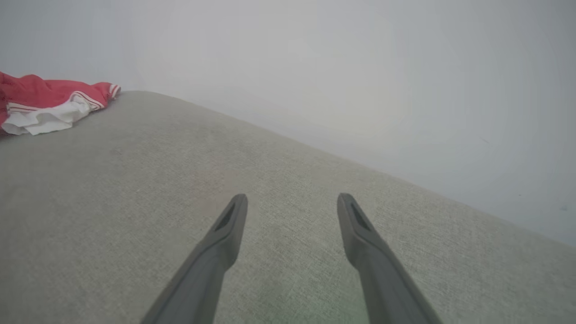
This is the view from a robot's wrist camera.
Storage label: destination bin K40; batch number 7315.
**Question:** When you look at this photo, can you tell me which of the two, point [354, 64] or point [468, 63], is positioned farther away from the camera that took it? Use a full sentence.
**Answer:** Given point [354, 64] and point [468, 63], the farther one from the lens is point [354, 64].

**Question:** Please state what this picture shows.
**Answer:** The picture shows two gripper fingers over a grey textured surface, with a red and white piece of fabric at the upper left and a pale wall behind.

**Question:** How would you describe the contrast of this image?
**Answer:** Low and slightly hazy

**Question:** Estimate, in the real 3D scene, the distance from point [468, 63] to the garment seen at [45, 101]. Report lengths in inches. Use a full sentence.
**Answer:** The direct distance between point [468, 63] and the garment seen at [45, 101] works out to 26.1 inches.

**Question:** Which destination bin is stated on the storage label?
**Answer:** Bin K40

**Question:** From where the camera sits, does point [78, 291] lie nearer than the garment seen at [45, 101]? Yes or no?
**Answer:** Yes.

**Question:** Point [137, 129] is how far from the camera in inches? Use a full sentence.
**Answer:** From where the picture was taken, point [137, 129] is about 14.0 inches away.

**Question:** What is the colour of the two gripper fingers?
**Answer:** The two gripper fingers are grey.

